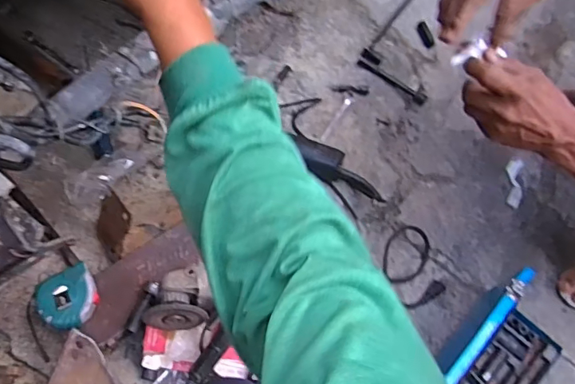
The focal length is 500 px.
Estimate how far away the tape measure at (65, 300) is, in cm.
76.8
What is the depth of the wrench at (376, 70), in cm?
105.7
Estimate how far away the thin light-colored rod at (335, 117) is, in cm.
100.0
